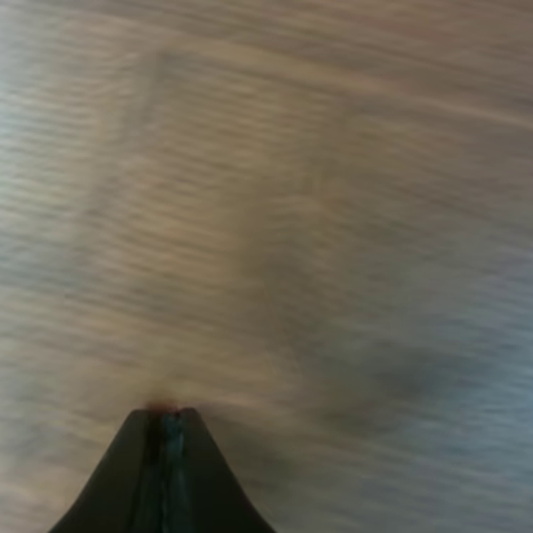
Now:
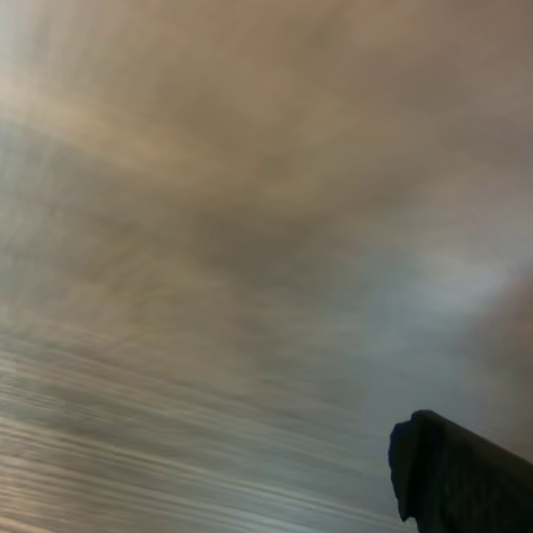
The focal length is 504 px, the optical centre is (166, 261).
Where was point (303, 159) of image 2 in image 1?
[71, 435]
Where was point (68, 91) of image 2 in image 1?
out of view
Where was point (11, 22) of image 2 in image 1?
out of view
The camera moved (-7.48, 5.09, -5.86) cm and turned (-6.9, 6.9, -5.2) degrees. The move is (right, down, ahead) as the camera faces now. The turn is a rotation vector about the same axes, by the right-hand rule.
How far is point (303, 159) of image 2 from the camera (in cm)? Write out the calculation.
Match in image 1: (71, 435)
Lens distortion: small
With the camera's turn undone = (71, 435) rotated by (6.9, -6.9, 5.2) degrees = (-2, 362)
Shift in x = -2 − 303 = -305 px
Pixels from centre = -2 − 166 = -168 px
Depth = (focal length × move right − pixels from centre × move ahead) ÷ shift = (504 × (-7.48) − (-168) × (-5.86)) ÷ (-305) = (-3769.92 − 984.48) ÷ (-305) = -4754.4 ÷ (-305) = 15.6 cm
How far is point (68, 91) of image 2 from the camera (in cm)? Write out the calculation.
Match in image 1: out of view, so can't triangulate
Estimated depth ≈ 14.3 cm
